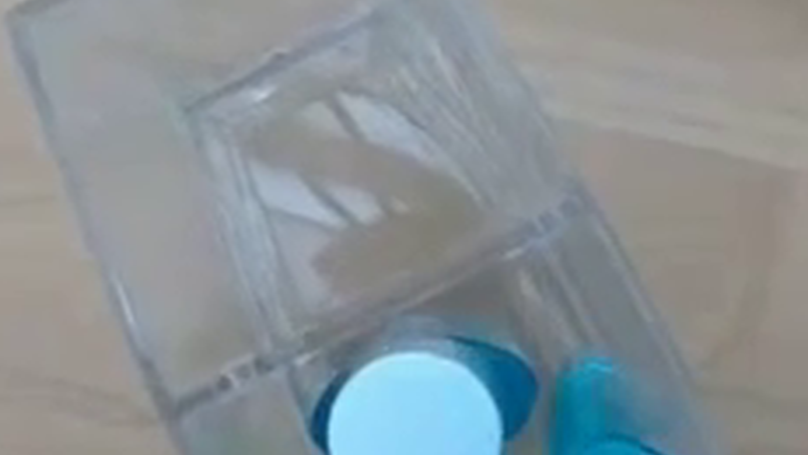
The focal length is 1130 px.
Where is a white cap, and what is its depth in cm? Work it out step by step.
Pixel: (410, 439)
Edge pixels: (327, 437), (501, 437)
Span in the image = 501 - 327 = 174 px
Actual span ≈ 2.3 cm
Depth = focal length * actual span / span in the image = 1130 * 2.3 / 174 = 14.9 cm
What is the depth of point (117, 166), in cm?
22.6
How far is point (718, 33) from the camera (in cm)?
23.5
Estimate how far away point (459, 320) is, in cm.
23.6
